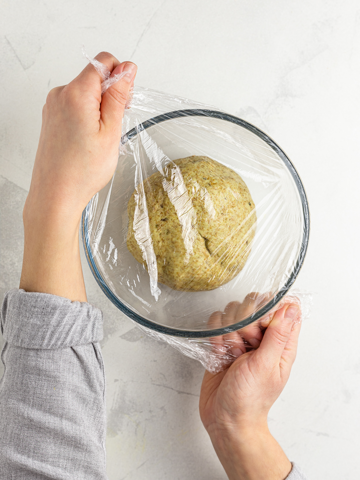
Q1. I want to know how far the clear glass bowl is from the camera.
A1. Roughly 394 millimetres.

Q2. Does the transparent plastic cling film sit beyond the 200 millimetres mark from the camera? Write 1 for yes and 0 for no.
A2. 1

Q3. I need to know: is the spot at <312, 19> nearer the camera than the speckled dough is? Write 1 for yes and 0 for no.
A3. 0

